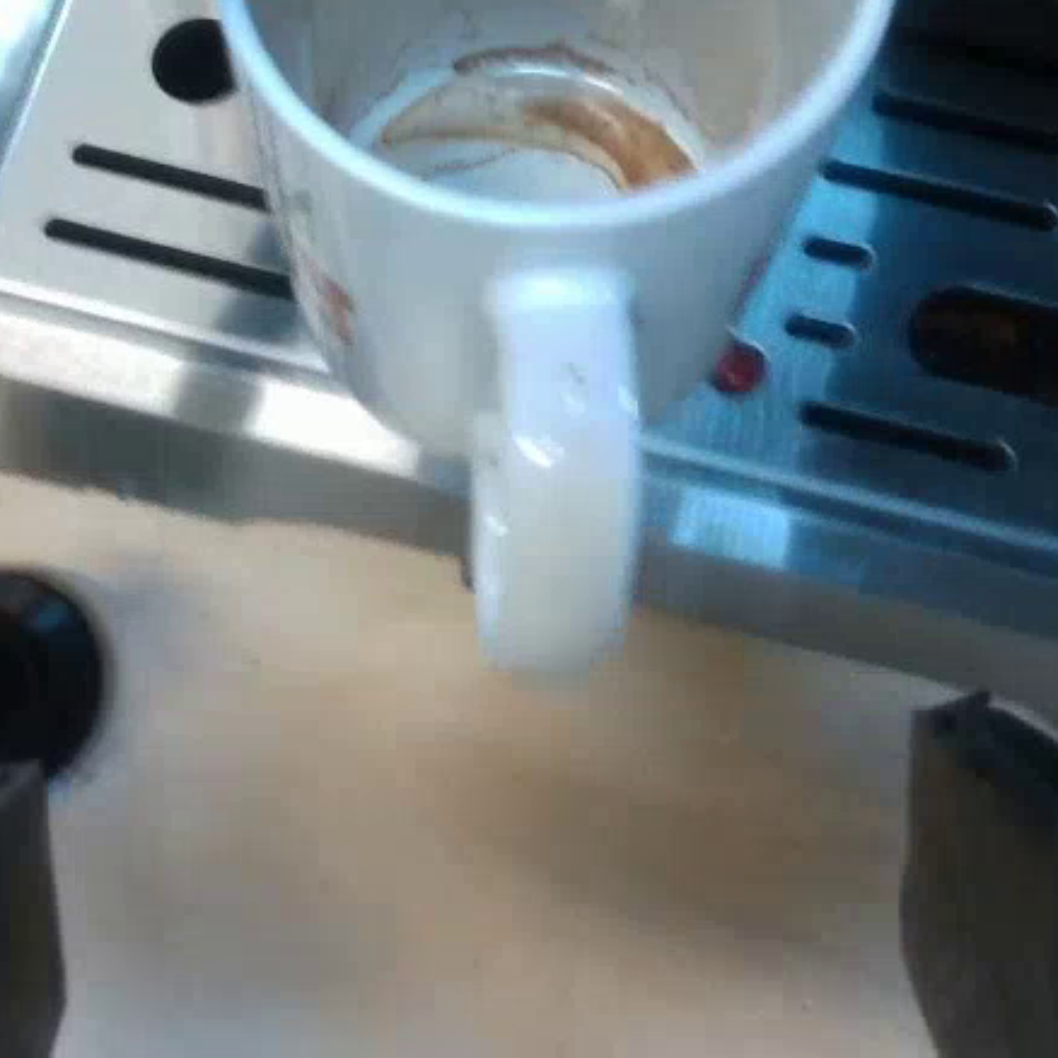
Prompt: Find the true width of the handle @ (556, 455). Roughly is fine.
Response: Edge to edge, the handle @ (556, 455) spans 0.02 metres.

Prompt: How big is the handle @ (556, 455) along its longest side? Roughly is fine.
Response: In real life, the handle @ (556, 455) is about 0.05 metres long.

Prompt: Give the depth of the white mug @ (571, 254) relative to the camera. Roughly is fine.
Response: From where the picture was taken, the white mug @ (571, 254) is about 0.17 metres away.

